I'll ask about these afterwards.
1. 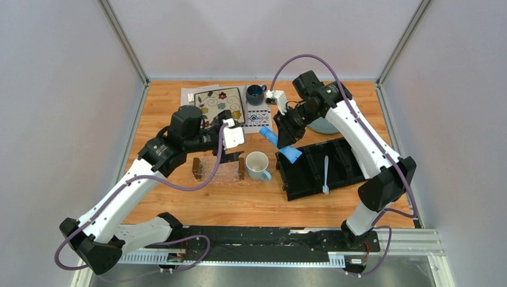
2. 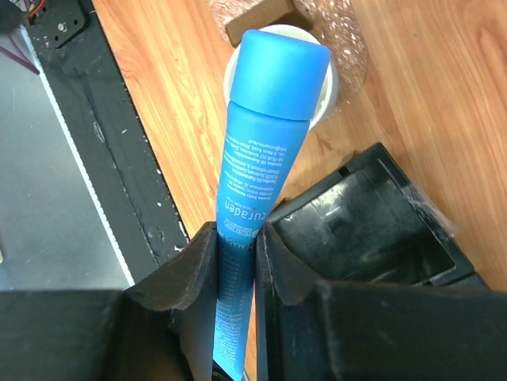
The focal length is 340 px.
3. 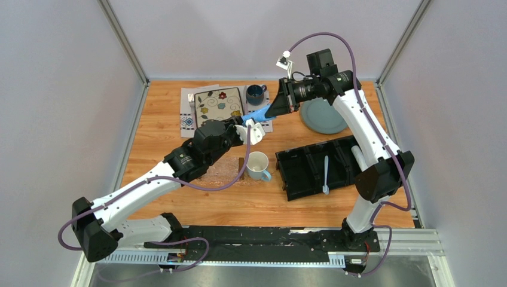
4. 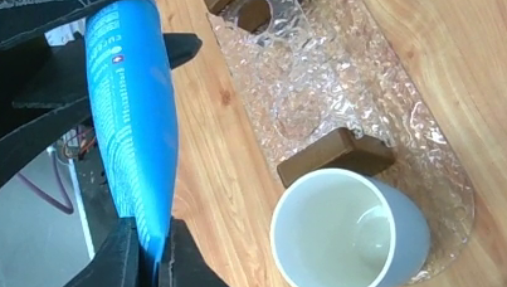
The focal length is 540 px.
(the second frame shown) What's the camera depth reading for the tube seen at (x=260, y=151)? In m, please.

0.104 m

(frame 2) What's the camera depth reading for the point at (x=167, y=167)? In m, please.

0.428 m

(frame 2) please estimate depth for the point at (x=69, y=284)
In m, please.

0.544 m

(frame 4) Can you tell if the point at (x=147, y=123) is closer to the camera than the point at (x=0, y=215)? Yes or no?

yes

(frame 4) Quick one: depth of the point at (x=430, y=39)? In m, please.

0.446 m

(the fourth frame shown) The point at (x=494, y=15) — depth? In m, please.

0.424 m

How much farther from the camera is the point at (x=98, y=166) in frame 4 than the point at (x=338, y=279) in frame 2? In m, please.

0.258 m

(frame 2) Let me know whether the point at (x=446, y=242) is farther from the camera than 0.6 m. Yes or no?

no

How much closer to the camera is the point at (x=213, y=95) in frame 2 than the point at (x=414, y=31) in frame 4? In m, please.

0.069 m

